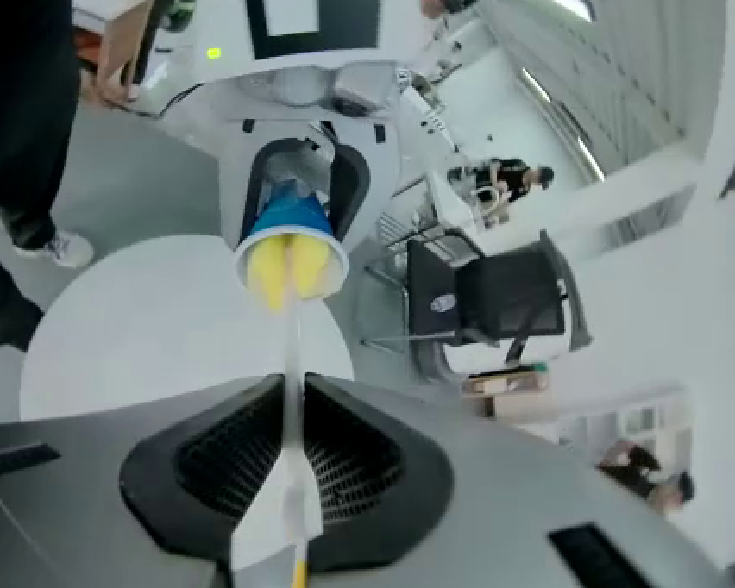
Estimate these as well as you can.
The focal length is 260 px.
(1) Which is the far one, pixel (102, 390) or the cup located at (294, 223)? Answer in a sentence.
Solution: Of pixel (102, 390) and the cup located at (294, 223), the one farther from the camera is pixel (102, 390).
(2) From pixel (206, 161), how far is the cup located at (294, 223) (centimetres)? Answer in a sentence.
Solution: The real-world distance between pixel (206, 161) and the cup located at (294, 223) is approximately 131 centimetres.
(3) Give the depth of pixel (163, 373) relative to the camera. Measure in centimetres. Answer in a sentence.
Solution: From the viewpoint of this photo, pixel (163, 373) is 26 centimetres away.
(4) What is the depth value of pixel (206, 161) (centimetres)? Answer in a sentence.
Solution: The distance from the camera to pixel (206, 161) is 102 centimetres.
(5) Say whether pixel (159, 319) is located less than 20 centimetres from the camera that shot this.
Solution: Nope
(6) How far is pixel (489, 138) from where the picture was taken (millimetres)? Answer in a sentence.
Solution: The distance between the lens and pixel (489, 138) is 5507 millimetres.
